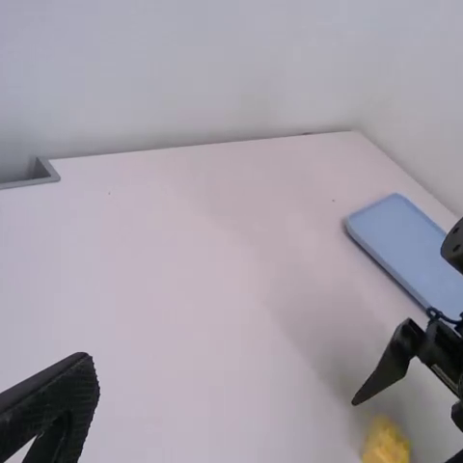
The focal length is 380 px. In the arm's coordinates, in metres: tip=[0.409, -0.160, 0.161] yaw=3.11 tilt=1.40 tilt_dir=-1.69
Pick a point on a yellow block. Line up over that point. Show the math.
Yellow block: at (386, 442)
Spot straight below the gripper: below the picture
Error right in the picture ≈ 0.191 m
Error up in the picture ≈ 0.090 m
Picture right, in the arm's axes = (cos(yaw), sin(yaw)) = (cos(3.11), sin(3.11)) = (-1.000, 0.032)
Picture up, in the arm's axes = (-sin(yaw), cos(yaw)) = (-0.032, -1.000)
Move = error right × picture right + error up × picture up = 0.191 × (-1.000, 0.032) + 0.090 × (-0.032, -1.000) = (-0.194, -0.084) m
Target = tip + move = (0.409, -0.160) + (-0.194, -0.084) = (0.215, -0.244) m
Length of the move = √((-0.194)² + (-0.084)²) = 0.211 m
Lined up already (within 0.02 m)? 0.211 ≥ 0.02, so no
